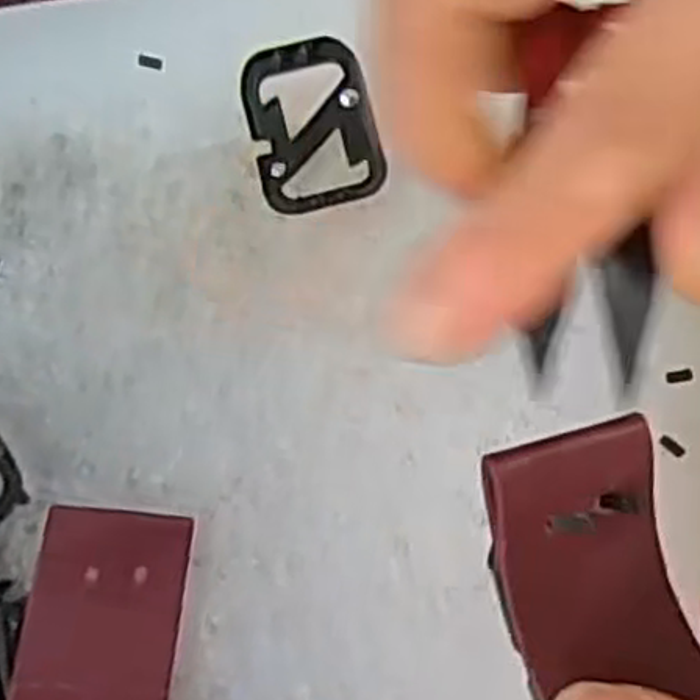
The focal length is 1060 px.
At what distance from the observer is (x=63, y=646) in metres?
0.207

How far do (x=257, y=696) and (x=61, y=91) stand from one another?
139 mm

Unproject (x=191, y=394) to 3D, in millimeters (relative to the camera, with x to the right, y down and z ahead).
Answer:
(-32, 9, 230)

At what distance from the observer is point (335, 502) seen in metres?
0.221

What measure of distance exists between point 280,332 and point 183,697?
7.3 cm

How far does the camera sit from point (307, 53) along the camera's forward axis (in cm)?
23.7

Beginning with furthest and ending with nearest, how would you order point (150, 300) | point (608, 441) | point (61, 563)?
point (150, 300) > point (61, 563) > point (608, 441)

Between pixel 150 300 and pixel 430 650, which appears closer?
pixel 430 650

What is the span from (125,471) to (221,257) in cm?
4.9

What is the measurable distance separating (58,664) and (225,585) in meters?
0.032

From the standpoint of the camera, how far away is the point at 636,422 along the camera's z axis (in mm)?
158

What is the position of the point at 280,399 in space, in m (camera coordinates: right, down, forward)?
(-0.014, 0.010, 0.228)

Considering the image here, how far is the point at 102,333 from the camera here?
0.234 meters

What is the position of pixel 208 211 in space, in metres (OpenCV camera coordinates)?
(-0.031, -0.031, 0.239)

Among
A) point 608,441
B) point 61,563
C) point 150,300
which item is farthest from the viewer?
point 150,300

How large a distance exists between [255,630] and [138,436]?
46mm

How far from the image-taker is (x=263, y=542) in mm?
220

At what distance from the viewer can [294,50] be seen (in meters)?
0.237

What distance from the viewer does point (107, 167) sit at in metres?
0.244

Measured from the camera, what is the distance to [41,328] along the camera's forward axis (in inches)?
9.27

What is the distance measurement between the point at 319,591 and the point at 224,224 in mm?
81

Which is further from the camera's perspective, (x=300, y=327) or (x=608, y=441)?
(x=300, y=327)
